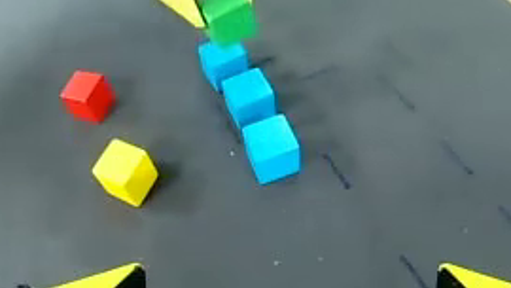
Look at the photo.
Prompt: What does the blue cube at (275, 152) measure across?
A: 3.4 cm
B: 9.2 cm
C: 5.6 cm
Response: A: 3.4 cm

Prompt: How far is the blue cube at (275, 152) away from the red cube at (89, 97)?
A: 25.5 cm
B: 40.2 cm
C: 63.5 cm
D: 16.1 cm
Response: D: 16.1 cm

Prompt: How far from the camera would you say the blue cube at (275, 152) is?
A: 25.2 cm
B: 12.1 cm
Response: A: 25.2 cm

